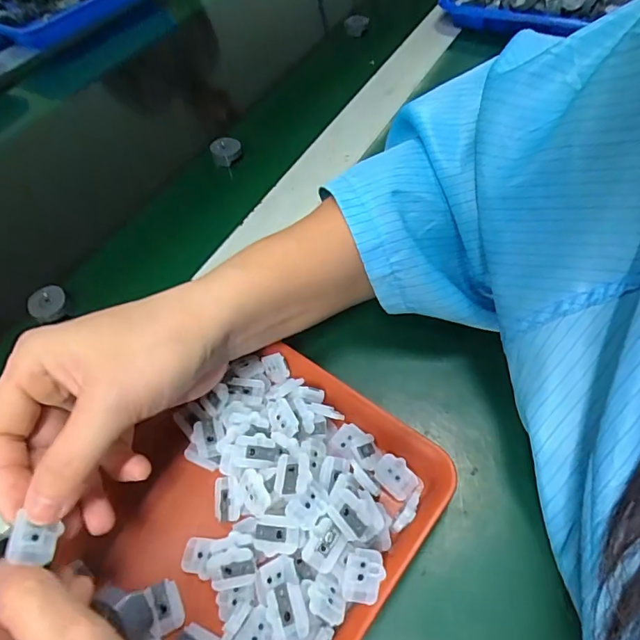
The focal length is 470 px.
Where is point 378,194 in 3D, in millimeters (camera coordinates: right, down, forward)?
(32, -69, 259)

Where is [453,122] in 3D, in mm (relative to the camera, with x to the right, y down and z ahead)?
(79, -116, 277)

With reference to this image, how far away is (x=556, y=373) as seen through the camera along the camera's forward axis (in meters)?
0.219

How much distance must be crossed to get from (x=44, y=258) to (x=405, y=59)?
79.8cm

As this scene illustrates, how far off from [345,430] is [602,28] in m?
0.236

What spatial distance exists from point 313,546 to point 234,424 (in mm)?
74

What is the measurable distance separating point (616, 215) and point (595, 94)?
54 millimetres

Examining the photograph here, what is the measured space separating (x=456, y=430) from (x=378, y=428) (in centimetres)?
4.6

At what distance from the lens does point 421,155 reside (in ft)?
0.901

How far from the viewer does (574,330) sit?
21.5 centimetres

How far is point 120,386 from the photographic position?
0.606ft

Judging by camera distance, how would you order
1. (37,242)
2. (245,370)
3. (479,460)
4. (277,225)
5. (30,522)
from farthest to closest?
(37,242) > (277,225) > (245,370) > (479,460) > (30,522)

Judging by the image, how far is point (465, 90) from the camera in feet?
0.951

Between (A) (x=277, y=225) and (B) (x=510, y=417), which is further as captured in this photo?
(A) (x=277, y=225)

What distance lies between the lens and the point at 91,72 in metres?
0.890

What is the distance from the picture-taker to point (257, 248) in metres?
0.243

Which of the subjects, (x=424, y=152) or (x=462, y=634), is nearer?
(x=462, y=634)

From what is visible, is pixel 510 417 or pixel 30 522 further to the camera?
pixel 510 417

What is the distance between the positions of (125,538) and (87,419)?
0.095 meters

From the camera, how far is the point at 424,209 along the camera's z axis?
0.884ft

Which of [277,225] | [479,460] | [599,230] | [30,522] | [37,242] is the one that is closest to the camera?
[30,522]

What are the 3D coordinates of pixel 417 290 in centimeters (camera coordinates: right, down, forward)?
(5.5, -1.7, 26.4)

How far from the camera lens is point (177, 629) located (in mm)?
212
